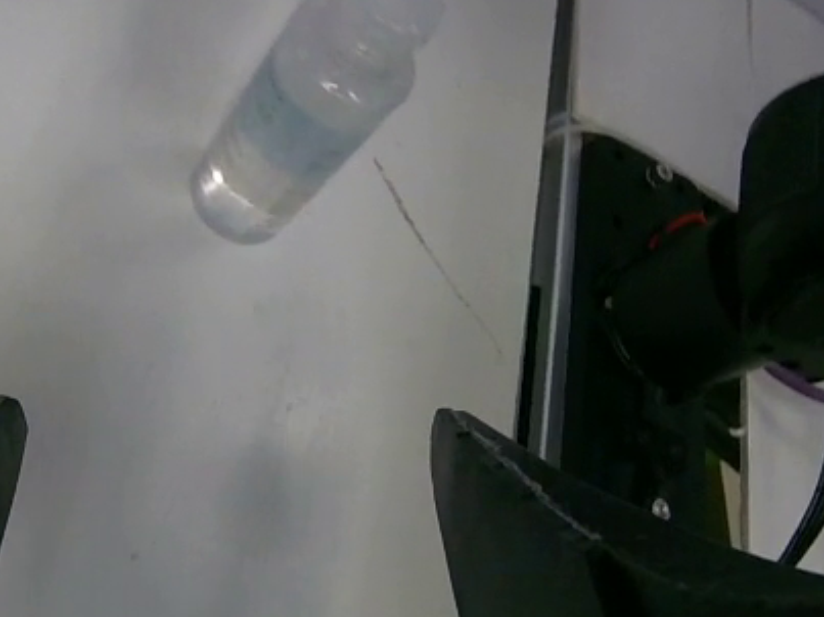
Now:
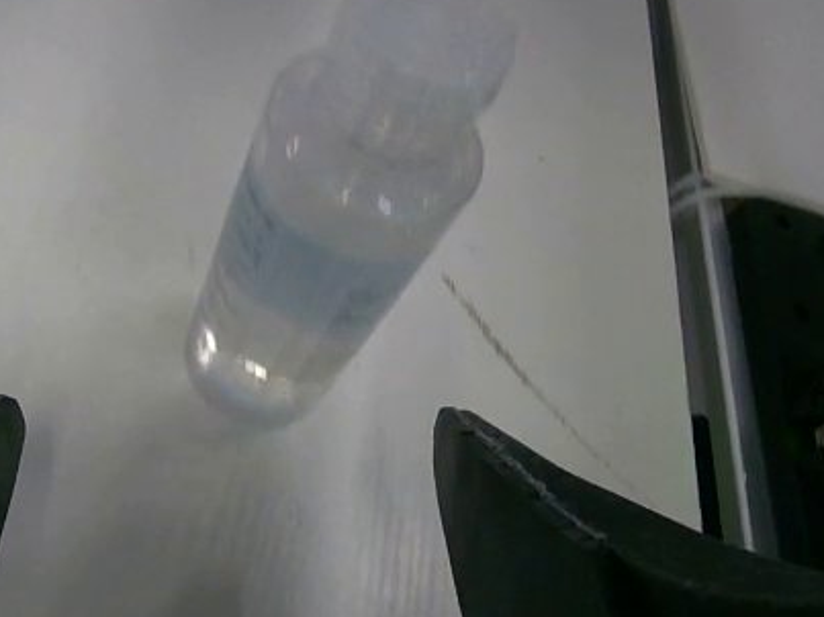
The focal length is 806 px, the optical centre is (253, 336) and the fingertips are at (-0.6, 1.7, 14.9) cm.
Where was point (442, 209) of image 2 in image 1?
[385, 105]
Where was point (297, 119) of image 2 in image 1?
[307, 34]
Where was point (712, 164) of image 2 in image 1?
[580, 106]
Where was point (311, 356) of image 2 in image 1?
[285, 193]
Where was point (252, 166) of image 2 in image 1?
[273, 59]
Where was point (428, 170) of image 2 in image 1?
[381, 79]
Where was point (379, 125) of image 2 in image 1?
[358, 47]
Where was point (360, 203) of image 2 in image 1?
[340, 92]
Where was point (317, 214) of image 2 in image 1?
[312, 95]
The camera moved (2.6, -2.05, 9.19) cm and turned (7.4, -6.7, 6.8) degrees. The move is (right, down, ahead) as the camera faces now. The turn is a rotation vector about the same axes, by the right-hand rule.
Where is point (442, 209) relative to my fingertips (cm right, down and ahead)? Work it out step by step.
Same point in image 1: (385, 105)
Lens distortion: small, but the shift is too small to rely on once the turn is undone
Estimated depth: about 14.4 cm
Right of the camera = (x - centre x) * depth / focal length = (442 - 253) * 14.4 / 806 = 3.4 cm
Down from the camera = (y - centre y) * depth / focal length = (209 - 336) * 14.4 / 806 = -2.3 cm
From the fingertips = (right, down, depth) - fingertips = (3.4, -2.3, 14.4) - (-0.6, 1.7, 14.9) = (4.0, -4.0, -0.5) cm
Between the fingers? no
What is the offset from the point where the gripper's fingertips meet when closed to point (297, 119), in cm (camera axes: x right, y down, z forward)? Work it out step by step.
Same point in image 1: (307, 34)
Lens distortion: small
Without the rotation = (307, 34) rotated by (-7.4, 6.7, -6.8) degrees = (369, 135)
Parallax in x = 369 - 297 = 72 px
Pixels from centre = 369 - 253 = 116 px
Depth = (focal length * move right - pixels from centre * move ahead) / parallax = (806 * 2.6 - 116 * 9.19) / 72 = (2095.6 - 1066.04) / 72 = 1029.56 / 72 = 14.3 cm
Right of the camera = (x - centre x) * depth / focal length = (297 - 253) * 14.3 / 806 = 0.8 cm
Down from the camera = (y - centre y) * depth / focal length = (119 - 336) * 14.3 / 806 = -3.9 cm
From the fingertips = (right, down, depth) - fingertips = (0.8, -3.9, 14.3) - (-0.6, 1.7, 14.9) = (1.4, -5.6, -0.6) cm
Between the fingers? no
